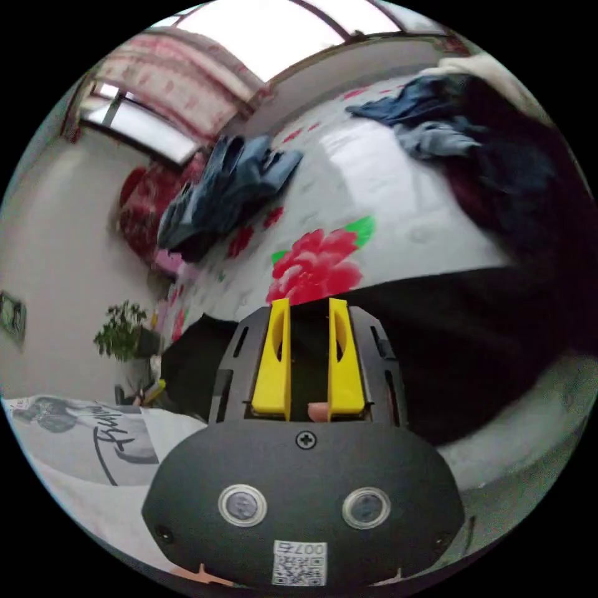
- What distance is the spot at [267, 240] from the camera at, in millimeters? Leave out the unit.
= 452
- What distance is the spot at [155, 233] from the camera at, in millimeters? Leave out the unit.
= 1038
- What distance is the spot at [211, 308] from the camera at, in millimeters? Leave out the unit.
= 544
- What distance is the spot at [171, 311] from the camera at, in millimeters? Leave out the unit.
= 951
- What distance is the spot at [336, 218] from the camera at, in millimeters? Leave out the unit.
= 317
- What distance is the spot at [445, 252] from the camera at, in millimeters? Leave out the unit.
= 176
